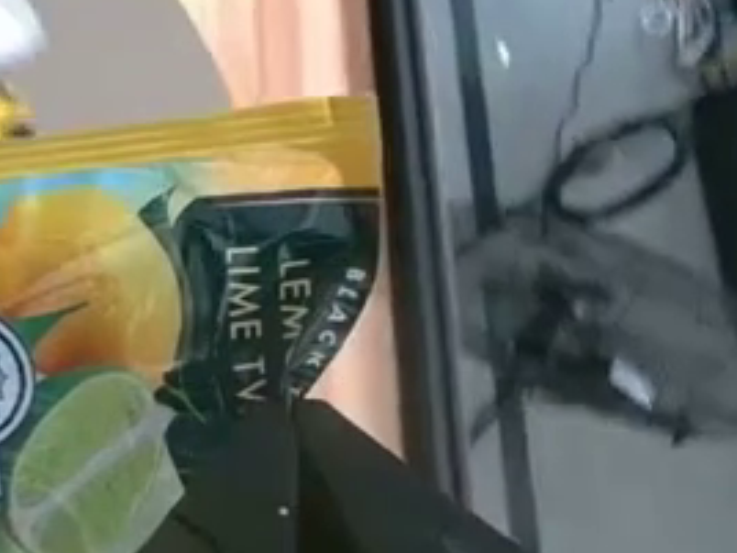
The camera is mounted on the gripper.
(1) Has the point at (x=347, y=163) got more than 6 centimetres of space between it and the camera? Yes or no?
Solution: Yes.
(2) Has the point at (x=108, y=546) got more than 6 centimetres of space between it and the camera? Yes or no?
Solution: Yes.
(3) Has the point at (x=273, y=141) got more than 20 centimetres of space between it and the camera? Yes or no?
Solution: No.
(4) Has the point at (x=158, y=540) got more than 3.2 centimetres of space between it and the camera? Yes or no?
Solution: Yes.
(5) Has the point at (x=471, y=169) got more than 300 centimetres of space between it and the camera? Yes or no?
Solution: No.
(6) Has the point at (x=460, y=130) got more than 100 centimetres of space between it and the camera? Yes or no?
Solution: Yes.
